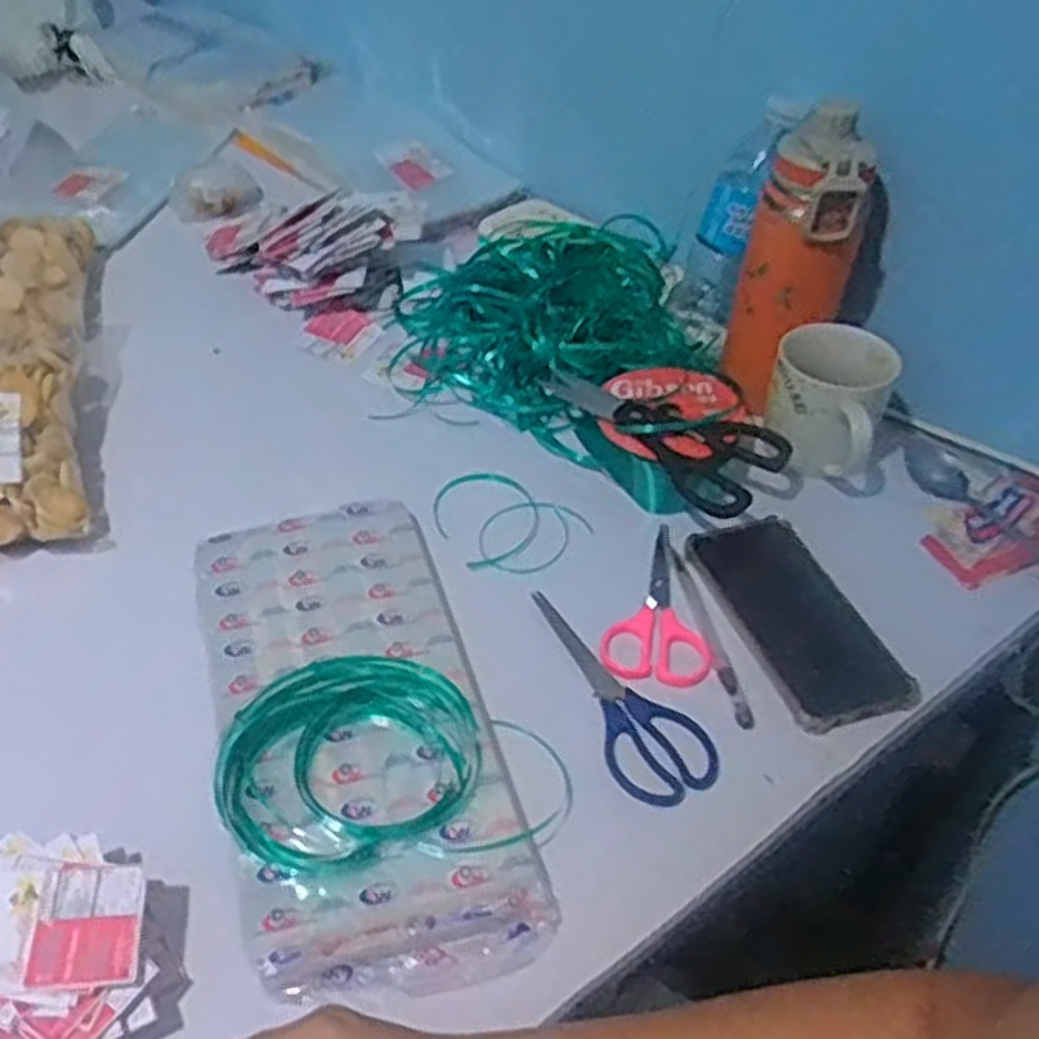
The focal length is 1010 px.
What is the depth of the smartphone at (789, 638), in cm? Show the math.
Edges: (716, 528), (870, 719)
True size across the view ≈ 15.8 cm
Size in the image = √((870 − 716)² + (719 − 528)²) = 245 px
Distance = focal length × true size / size in the image = 1010 × 15.8 / 245 = 65.1 cm
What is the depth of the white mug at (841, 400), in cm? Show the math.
Edges: (833, 322), (833, 477)
True size across the view ≈ 11.5 cm
Size in the image = 477 − 322 = 155 px
Distance = focal length × true size / size in the image = 1010 × 11.5 / 155 = 74.9 cm
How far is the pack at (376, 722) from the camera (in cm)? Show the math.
Edges: (306, 517), (414, 997)
True size across the view ≈ 30.2 cm
Size in the image = √((414 − 306)² + (997 − 517)²) = 492 px
Distance = focal length × true size / size in the image = 1010 × 30.2 / 492 = 62.0 cm
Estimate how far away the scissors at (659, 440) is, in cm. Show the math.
Edges: (548, 391), (790, 452)
True size across the view ≈ 18.7 cm
Size in the image = √((790 − 548)² + (452 − 391)²) = 250 px
Distance = focal length × true size / size in the image = 1010 × 18.7 / 250 = 75.5 cm
